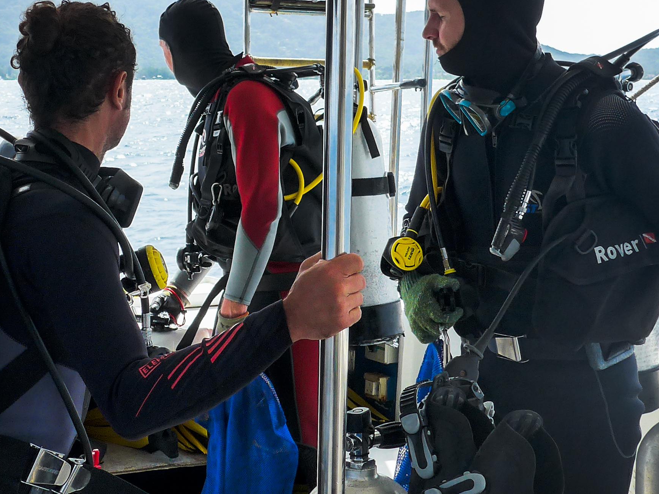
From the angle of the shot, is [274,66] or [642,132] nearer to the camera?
[642,132]

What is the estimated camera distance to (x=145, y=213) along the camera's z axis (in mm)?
33796

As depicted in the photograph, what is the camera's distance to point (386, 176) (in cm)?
370

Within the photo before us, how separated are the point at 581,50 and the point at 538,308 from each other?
36.3 meters

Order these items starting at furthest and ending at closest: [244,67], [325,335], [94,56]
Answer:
[244,67]
[94,56]
[325,335]

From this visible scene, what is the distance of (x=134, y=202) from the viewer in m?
2.06

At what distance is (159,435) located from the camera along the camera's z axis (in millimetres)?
3186

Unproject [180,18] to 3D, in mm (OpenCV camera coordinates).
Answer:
(-508, -780, 3363)

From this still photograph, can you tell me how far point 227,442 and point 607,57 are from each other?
1.62m

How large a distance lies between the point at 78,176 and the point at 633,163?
1102 millimetres

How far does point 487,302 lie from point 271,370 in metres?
1.34

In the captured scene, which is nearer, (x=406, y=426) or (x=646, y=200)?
(x=406, y=426)

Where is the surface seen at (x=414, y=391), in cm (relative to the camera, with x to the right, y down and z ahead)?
(15, 25, 176)

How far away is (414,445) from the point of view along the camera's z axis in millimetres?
1486

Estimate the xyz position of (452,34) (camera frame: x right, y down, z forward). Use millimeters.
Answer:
(268, -467, 2201)

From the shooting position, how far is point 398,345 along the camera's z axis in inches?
159

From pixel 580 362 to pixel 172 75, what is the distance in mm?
1883

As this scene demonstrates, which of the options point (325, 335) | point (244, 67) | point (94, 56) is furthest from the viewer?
point (244, 67)

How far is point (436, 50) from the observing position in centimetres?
216

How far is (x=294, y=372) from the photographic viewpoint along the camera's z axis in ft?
11.0

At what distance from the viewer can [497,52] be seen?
85.7 inches

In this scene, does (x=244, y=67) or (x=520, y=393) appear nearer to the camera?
(x=520, y=393)

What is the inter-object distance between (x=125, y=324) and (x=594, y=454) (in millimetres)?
1132
